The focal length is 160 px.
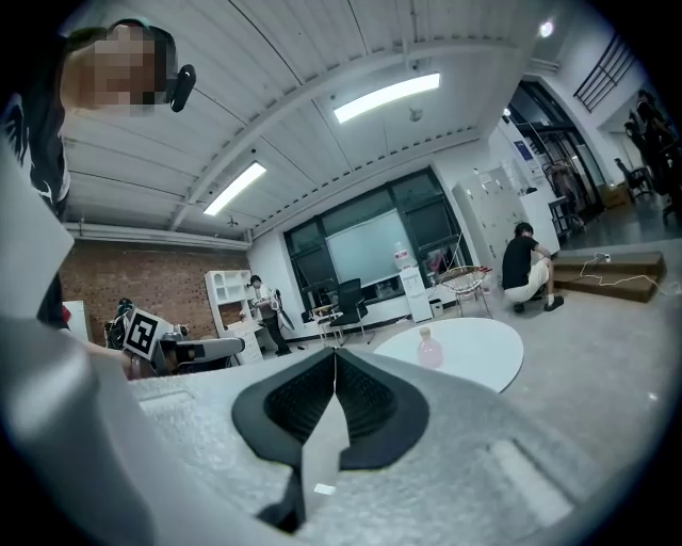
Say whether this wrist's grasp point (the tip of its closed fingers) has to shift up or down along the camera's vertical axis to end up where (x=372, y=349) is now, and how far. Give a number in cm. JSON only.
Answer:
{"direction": "down", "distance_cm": 99.5}

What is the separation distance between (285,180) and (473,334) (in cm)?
301.0

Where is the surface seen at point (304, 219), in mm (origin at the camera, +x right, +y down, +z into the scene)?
(-783, -1140, 3521)

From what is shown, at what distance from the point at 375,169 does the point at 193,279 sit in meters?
4.007

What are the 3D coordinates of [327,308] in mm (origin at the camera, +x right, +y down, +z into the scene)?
(-189, 665, 2679)

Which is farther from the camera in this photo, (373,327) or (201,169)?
(373,327)

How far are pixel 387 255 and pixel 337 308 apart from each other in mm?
1441

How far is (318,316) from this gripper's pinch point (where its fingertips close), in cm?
307.2

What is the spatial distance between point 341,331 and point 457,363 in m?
2.827

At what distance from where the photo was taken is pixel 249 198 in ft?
8.455

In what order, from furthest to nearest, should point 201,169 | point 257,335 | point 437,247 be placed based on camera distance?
1. point 257,335
2. point 437,247
3. point 201,169

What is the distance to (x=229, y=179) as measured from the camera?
1944mm

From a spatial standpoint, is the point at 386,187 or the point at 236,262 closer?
the point at 386,187

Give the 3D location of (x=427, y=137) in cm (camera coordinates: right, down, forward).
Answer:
(158.2, -235.6, 217.3)

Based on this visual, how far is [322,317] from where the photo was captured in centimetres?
298.3

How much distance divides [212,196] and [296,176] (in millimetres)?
1440

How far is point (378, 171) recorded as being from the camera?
264.8 centimetres

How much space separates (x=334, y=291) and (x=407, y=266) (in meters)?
1.647

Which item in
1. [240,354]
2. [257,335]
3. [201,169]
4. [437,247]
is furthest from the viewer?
[257,335]

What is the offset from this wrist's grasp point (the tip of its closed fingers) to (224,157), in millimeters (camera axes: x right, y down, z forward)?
(-1295, -1330, 1278)

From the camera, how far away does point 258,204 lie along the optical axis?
283.0 centimetres

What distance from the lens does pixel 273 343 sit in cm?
322.6

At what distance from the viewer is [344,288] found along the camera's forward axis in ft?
9.202

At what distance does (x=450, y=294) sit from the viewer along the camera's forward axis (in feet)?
7.730

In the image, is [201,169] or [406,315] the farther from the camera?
[406,315]

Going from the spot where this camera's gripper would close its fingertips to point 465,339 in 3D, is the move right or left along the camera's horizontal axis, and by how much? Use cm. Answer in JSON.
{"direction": "right", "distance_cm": 41.1}

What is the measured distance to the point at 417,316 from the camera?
228.5 cm
